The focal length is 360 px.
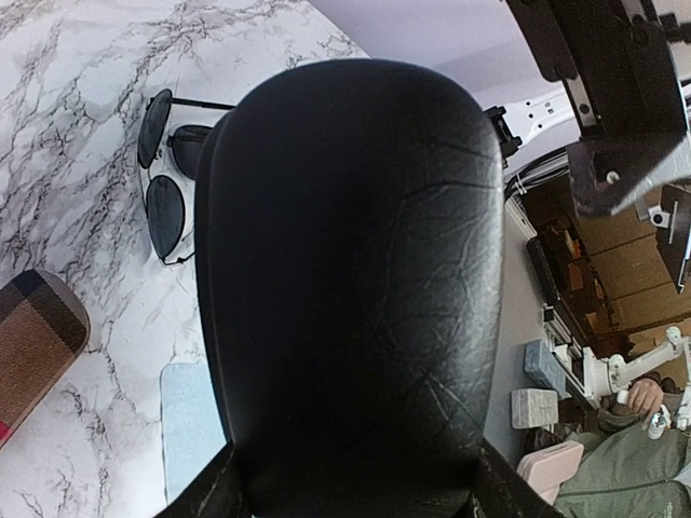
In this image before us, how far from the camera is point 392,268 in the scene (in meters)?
0.064

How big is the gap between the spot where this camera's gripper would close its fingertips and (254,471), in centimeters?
3.1

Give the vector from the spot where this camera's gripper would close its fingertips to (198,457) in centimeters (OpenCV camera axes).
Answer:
(-10.9, 8.0, 12.3)

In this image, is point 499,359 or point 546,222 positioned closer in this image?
point 499,359

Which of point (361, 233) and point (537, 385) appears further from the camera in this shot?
point (537, 385)

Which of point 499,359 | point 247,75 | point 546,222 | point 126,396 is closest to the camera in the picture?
point 126,396

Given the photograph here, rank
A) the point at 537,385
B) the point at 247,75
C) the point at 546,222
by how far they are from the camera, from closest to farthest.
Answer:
the point at 247,75 < the point at 537,385 < the point at 546,222

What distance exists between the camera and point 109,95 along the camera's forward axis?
0.239 metres

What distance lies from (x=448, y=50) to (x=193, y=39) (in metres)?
0.447

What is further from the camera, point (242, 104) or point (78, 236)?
point (78, 236)

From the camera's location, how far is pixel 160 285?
0.778 feet

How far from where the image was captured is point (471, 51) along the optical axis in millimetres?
554

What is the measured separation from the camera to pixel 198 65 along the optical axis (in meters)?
0.311

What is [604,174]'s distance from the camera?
0.142 meters

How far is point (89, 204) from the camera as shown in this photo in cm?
21.3

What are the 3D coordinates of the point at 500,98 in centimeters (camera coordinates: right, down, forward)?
(28.9, -32.7, 62.3)

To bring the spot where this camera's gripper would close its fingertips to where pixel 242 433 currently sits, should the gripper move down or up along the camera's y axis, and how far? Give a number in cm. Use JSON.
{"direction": "up", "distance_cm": 1.7}

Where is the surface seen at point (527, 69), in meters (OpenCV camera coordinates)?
(0.324, -0.365, 0.557)

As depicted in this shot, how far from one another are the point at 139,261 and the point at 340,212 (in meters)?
0.225

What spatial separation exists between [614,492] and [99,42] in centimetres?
123.1

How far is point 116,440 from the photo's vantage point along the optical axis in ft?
0.599

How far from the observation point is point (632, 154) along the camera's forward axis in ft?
0.408

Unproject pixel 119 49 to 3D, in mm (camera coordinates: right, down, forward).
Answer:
(-218, -203, 252)

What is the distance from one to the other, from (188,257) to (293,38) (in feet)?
1.189

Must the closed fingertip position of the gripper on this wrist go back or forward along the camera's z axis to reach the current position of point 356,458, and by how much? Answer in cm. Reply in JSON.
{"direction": "back", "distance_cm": 2.3}

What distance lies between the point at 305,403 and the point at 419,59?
67.6 cm

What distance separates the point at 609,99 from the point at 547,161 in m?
0.643
